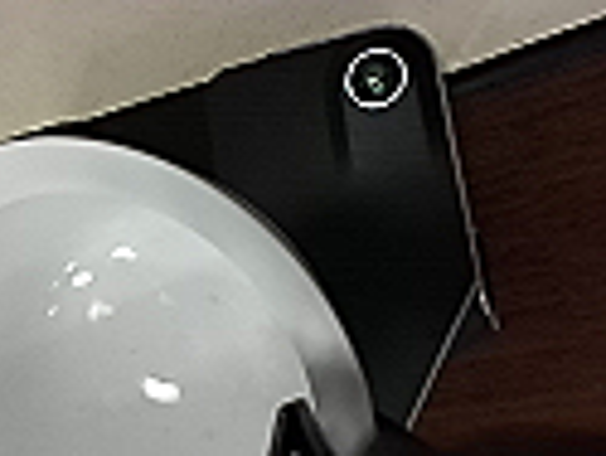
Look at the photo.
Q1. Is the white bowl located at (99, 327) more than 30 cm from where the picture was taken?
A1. No.

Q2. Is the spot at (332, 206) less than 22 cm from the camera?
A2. No.

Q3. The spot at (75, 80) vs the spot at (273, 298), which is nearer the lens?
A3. The spot at (273, 298).

